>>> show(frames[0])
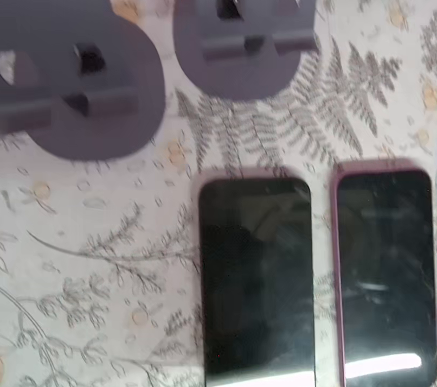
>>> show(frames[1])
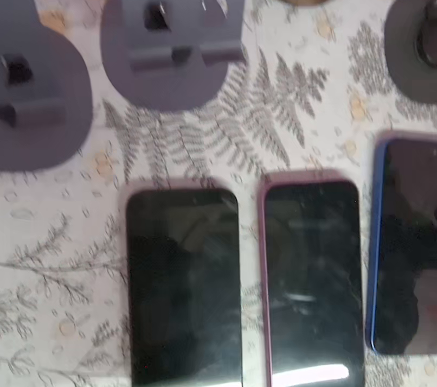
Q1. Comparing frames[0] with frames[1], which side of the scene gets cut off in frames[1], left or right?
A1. left

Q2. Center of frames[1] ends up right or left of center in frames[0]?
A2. right

